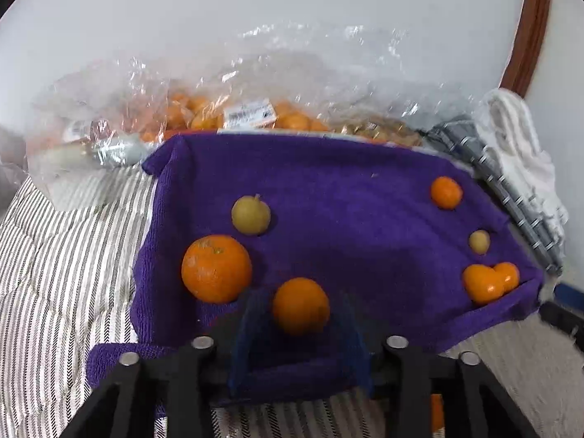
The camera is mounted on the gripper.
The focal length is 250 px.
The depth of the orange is 11.2 centimeters.
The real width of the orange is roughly 2.8 centimeters.
